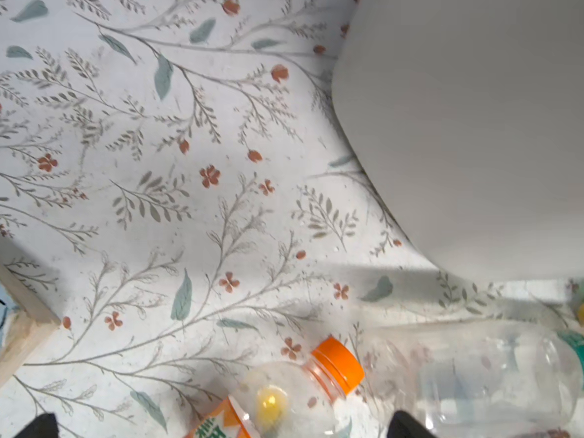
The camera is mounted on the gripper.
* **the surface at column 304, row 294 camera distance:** 25 cm
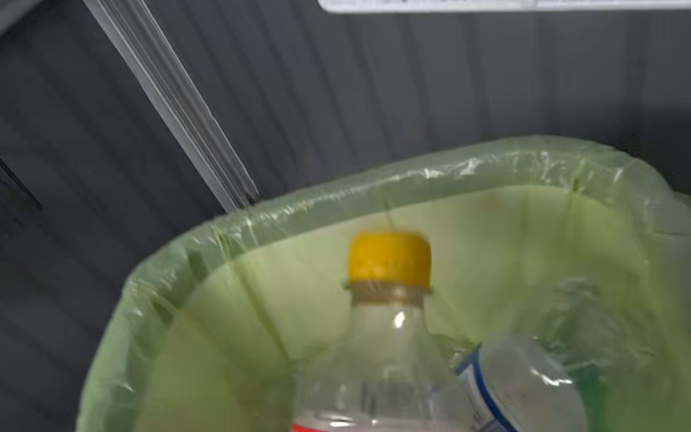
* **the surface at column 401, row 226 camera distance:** 26 cm
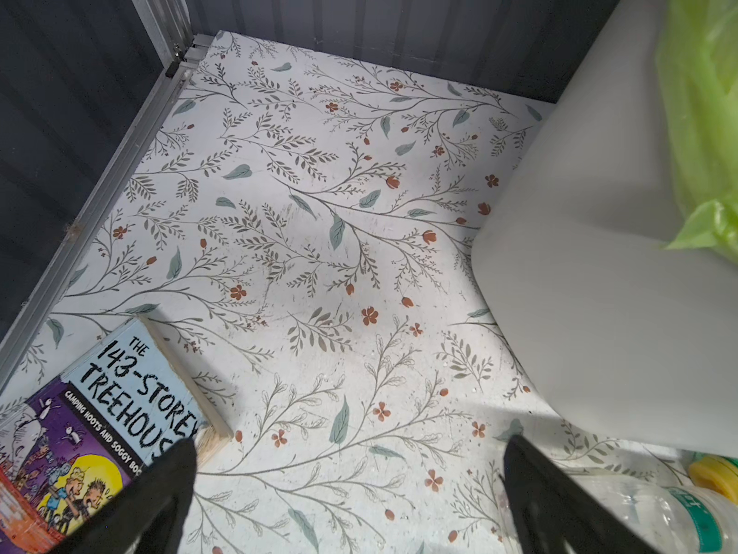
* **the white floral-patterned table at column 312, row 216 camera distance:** 33 cm
